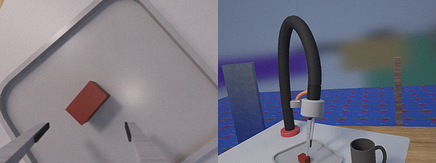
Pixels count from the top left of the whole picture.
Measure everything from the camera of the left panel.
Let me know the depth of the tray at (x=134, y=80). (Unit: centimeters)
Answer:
17.7 cm
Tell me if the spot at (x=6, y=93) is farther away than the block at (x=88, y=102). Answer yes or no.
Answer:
yes
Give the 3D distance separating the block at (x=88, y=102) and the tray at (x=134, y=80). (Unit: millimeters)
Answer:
54 mm
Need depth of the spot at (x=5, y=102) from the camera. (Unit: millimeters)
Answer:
202 mm
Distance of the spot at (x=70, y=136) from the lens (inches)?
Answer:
7.3 in
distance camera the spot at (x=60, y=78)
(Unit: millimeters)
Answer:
191 mm
